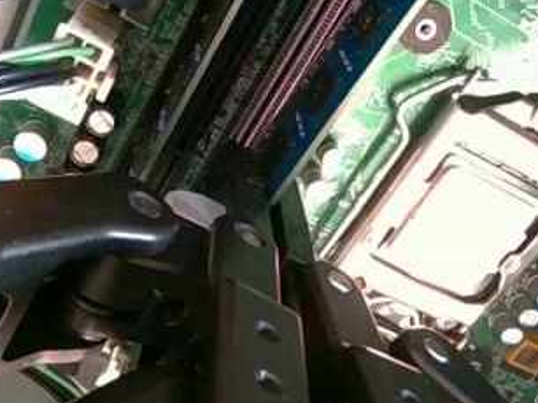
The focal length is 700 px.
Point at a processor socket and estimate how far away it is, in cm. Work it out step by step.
Location: (484, 193)
Edge pixels: (394, 299), (534, 135)
Size in the image = √((534 - 394)² + (299 - 135)²) = 216 px
Real size ≈ 5.5 cm
Depth = focal length × real size / size in the image = 700 × 5.5 / 216 = 17.8 cm
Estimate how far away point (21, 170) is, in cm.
17.3
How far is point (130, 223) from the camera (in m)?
0.109
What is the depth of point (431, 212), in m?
0.176
